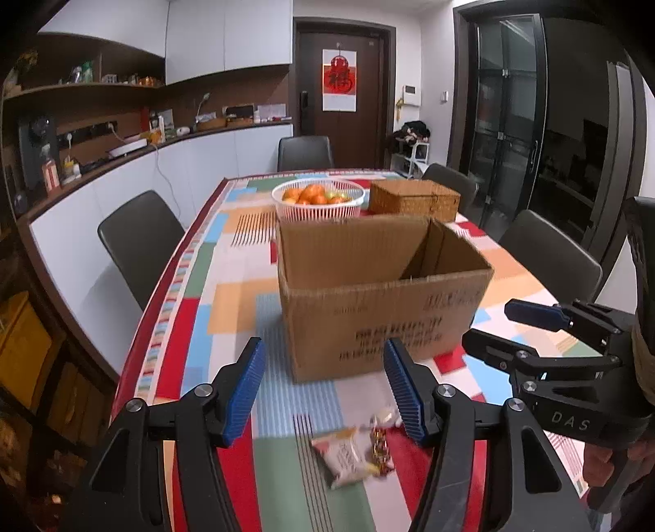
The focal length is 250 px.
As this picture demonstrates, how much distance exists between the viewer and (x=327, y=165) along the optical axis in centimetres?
166.6

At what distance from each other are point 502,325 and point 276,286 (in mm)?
422

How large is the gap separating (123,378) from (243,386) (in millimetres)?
348

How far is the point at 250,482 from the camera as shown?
19.2 centimetres

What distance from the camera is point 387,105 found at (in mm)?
1956

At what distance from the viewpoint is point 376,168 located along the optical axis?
2.490 metres

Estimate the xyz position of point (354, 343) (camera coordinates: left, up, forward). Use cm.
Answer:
(-3.1, -6.8, 25.6)

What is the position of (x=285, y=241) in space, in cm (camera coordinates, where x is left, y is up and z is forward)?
(5.2, 4.9, 33.2)

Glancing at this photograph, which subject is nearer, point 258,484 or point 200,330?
point 258,484

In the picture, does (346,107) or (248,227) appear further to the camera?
(346,107)

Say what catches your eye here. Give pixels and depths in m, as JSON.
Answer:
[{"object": "pale snack packet", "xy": [348, 454], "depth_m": 0.203}, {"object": "red foil candy", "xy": [380, 448], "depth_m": 0.215}, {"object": "patchwork tablecloth", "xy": [229, 315], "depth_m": 0.393}]

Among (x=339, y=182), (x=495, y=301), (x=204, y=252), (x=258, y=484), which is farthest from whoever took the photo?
(x=339, y=182)

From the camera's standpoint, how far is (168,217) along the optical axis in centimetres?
83.4

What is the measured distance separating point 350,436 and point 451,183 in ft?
3.188

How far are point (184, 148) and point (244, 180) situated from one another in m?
1.076

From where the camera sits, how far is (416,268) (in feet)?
1.312

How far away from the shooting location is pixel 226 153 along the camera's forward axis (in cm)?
172.2

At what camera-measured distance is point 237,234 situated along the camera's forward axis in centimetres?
62.3
